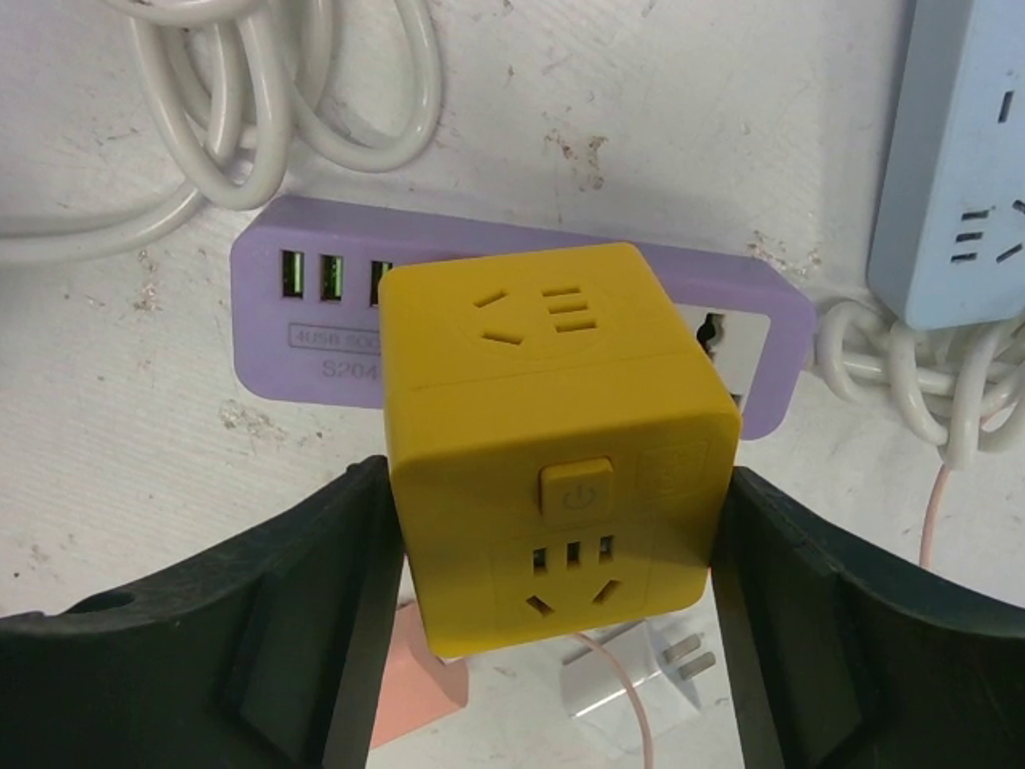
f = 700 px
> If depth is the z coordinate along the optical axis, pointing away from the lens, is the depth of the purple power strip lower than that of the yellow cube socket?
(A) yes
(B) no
B
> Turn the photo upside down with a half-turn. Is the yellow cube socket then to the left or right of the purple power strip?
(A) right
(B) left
B
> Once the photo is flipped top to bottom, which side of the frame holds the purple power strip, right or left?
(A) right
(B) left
B
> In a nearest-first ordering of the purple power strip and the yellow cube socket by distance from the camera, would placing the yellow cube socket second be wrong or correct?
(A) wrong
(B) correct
A
